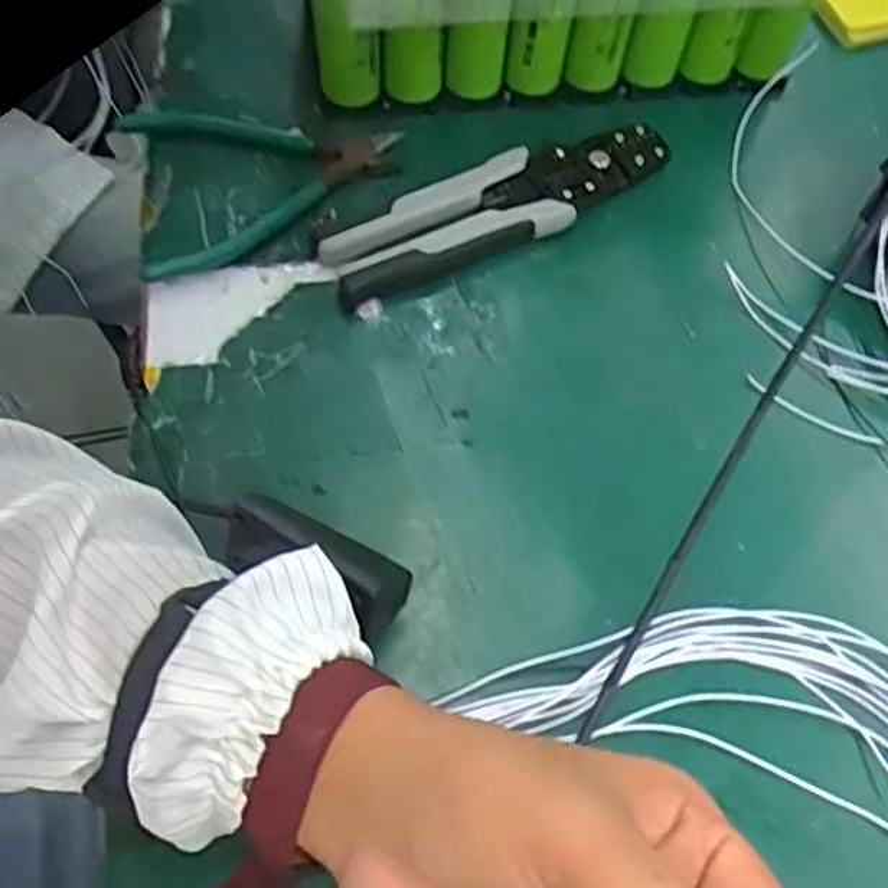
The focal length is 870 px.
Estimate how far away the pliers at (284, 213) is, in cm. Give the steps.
Edge pixels: (144, 277), (400, 133)
True size across the line of sight ≈ 15.4 cm
Size in the image = √((400 − 144)² + (277 − 133)²) = 294 px
Distance from the camera = focal length × true size / size in the image = 870 × 15.4 / 294 = 45.6 cm
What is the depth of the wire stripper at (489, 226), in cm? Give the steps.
Edge pixels: (332, 269), (665, 141)
True size across the line of sight ≈ 18.6 cm
Size in the image = √((665 − 332)² + (269 − 141)²) = 357 px
Distance from the camera = focal length × true size / size in the image = 870 × 18.6 / 357 = 45.3 cm
